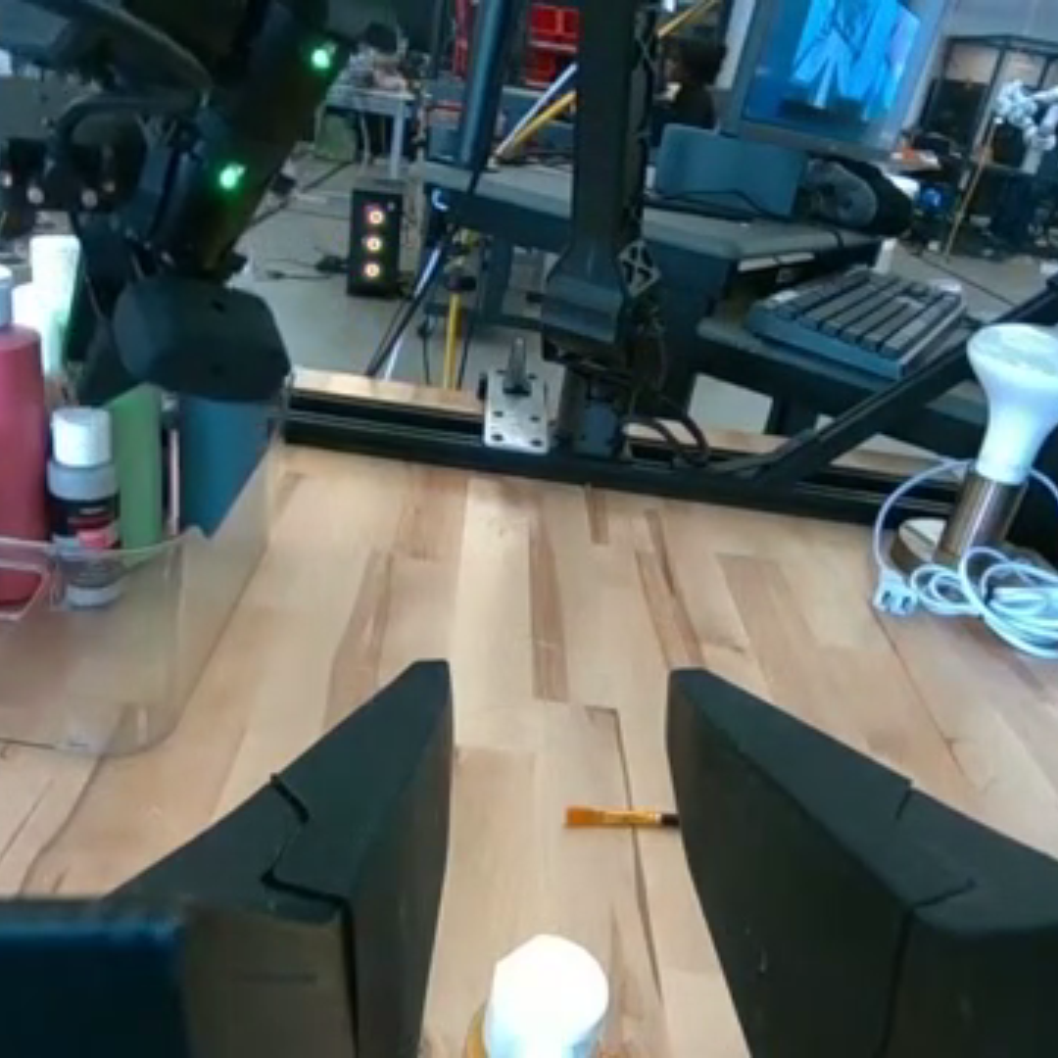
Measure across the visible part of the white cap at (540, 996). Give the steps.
Actual size ≈ 2.6 cm
Opposite edges: (492, 996), (606, 996)
Size in pixels = 606 - 492 = 114 px
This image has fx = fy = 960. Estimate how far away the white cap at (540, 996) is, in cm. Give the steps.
Distance = focal length × actual size / size in pixels = 960 × 2.6 / 114 = 21.9 cm
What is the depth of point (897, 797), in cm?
7.3
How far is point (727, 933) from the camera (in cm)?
8.9
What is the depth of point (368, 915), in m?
0.064
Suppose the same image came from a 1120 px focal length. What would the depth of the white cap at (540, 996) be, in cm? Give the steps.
Distance = focal length × actual size / size in pixels = 1120 × 2.6 / 114 = 25.5 cm
